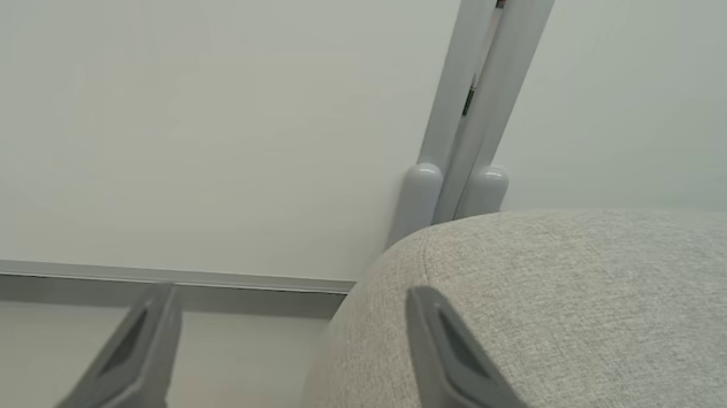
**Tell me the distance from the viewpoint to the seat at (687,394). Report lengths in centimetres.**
I'd say 21.0 cm.

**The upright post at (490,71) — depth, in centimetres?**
Somewhere near 54.9 cm.

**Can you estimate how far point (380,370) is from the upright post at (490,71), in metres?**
That's roughly 0.352 m.

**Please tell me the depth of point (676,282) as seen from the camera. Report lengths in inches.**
I'd estimate 10.6 in.

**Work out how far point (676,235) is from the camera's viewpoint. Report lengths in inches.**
12.3 in.

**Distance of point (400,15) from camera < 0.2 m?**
no

